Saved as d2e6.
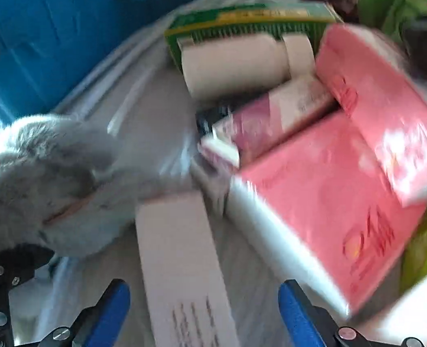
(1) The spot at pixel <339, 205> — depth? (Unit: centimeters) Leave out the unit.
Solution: 11.1
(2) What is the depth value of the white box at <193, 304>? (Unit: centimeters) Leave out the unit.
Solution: 12.6
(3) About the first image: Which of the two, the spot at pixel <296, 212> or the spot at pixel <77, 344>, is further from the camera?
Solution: spot at pixel <296, 212>
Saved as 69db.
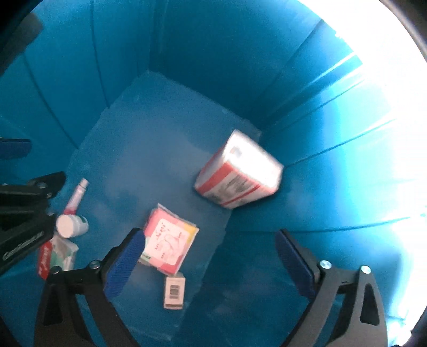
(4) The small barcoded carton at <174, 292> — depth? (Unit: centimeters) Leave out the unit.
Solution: 21.3
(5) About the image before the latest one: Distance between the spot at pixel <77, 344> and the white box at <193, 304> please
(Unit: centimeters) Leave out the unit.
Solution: 8.0
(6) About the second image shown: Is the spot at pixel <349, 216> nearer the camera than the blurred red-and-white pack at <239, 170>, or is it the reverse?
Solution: spot at pixel <349, 216>
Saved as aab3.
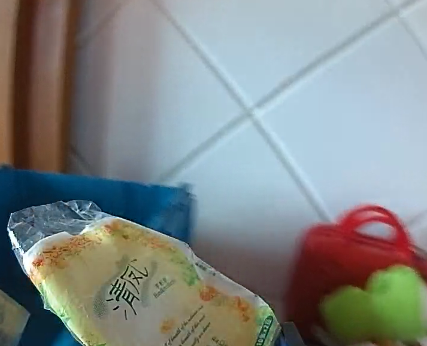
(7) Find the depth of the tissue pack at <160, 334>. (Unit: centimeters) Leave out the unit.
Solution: 9.3
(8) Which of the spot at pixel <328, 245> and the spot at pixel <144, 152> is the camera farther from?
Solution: spot at pixel <144, 152>
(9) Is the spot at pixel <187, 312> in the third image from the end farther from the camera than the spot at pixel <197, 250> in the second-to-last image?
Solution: No
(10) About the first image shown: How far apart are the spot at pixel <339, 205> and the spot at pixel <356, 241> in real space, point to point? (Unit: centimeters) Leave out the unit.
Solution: 2.0
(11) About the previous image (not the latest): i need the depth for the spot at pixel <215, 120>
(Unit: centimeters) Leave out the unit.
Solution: 32.8
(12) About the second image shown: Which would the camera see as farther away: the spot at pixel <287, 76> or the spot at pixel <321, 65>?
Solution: spot at pixel <287, 76>
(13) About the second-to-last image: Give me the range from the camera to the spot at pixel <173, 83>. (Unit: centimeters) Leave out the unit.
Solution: 30.9
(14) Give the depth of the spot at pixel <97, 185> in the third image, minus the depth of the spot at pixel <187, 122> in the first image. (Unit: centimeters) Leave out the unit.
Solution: 47.2
